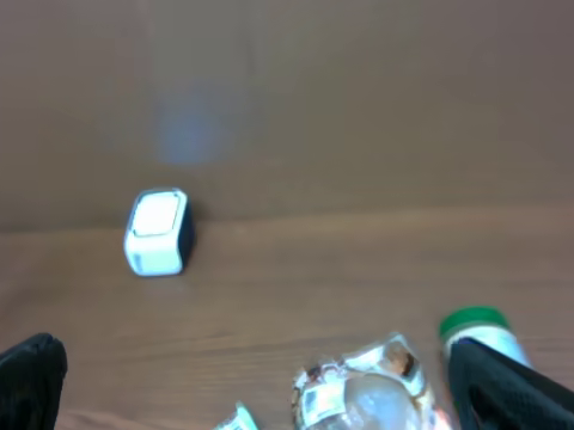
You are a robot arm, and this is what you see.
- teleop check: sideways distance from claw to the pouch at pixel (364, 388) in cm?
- 8.7cm to the right.
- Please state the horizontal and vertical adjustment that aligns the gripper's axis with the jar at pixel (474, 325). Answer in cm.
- 19.5cm to the right, then 17.5cm down.
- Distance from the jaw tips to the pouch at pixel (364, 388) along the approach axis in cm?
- Around 17.7cm.
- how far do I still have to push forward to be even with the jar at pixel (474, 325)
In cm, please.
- Around 21.6cm.
